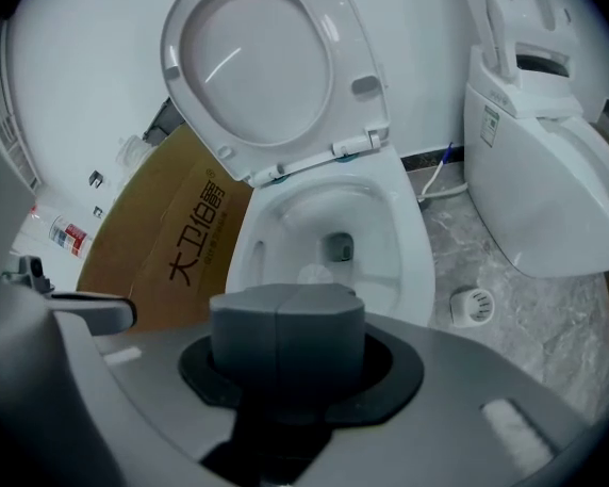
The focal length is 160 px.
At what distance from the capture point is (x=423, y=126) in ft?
1.445

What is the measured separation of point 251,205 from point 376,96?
0.345 meters

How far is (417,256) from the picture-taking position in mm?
172

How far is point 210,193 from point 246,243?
0.289 meters

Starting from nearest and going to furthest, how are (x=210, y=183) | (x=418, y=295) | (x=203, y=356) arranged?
1. (x=203, y=356)
2. (x=418, y=295)
3. (x=210, y=183)

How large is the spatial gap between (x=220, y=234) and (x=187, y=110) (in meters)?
0.372

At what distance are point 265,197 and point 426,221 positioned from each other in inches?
22.82

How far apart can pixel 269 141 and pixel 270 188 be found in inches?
4.71

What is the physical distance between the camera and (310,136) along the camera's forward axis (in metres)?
0.259

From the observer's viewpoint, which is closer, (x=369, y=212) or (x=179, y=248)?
(x=369, y=212)

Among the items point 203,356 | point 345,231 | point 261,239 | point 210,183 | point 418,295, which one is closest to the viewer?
point 203,356

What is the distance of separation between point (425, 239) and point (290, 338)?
0.201m

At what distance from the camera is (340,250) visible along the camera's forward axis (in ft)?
1.697

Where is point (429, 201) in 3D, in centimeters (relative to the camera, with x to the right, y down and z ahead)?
(49.6, -15.6, 53.1)

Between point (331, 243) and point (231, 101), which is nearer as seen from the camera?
point (231, 101)

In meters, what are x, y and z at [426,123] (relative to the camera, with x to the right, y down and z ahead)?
(0.467, -0.445, 0.426)

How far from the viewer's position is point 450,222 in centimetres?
47.5

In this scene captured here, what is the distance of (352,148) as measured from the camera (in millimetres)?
259

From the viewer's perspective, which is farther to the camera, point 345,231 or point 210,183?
point 210,183

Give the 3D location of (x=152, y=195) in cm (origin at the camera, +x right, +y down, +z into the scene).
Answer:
(-39.3, -11.7, 31.0)

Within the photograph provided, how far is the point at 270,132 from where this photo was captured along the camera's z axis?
0.266 m

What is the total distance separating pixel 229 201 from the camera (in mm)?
541

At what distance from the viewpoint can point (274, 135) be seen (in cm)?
27.2
